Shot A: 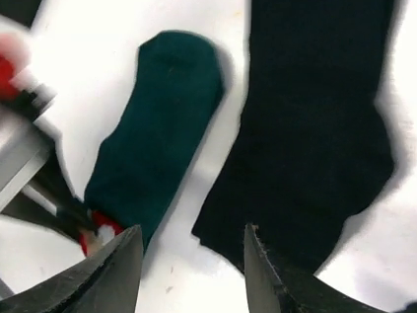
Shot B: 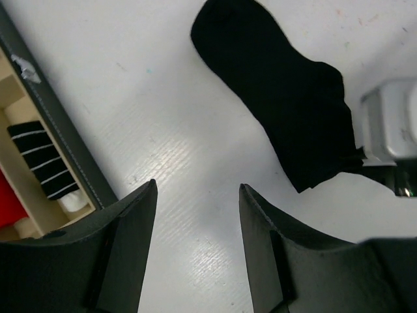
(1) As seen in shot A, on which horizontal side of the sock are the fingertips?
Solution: right
